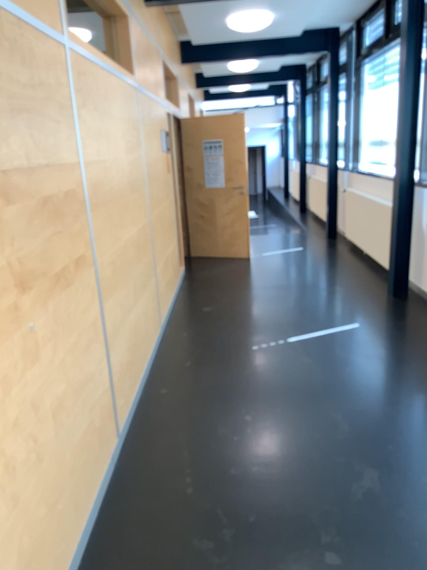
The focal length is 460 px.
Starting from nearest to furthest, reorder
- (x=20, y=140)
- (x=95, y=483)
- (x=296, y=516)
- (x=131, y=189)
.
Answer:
(x=20, y=140) → (x=296, y=516) → (x=95, y=483) → (x=131, y=189)

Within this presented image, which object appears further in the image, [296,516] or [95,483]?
[95,483]

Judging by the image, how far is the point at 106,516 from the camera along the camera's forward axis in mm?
2088

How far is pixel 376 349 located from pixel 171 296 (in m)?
2.05

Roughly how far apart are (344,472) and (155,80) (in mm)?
4110

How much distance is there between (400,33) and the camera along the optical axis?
13.9ft

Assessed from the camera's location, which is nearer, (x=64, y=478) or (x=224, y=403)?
(x=64, y=478)

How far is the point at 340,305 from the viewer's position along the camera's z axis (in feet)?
14.8

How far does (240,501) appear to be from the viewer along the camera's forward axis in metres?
2.13

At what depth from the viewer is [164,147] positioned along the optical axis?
4.89 m

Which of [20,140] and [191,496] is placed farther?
[191,496]

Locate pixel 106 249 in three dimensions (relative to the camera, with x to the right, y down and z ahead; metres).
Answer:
(-0.57, -0.16, 2.51)

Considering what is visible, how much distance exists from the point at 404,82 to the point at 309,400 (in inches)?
121

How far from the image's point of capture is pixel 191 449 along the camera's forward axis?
8.27ft

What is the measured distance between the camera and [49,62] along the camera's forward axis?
5.91ft

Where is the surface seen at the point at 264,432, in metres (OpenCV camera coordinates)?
(0.30, 0.87, 2.63)

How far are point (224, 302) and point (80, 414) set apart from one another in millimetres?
2893

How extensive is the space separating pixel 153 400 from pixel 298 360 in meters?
1.12

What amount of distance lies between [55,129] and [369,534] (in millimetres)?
2080

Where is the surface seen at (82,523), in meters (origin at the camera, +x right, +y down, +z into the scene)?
(-0.54, 1.01, 1.92)

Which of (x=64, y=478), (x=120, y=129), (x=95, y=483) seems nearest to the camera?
(x=64, y=478)

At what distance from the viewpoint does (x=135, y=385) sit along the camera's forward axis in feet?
10.1

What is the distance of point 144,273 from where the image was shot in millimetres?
3490
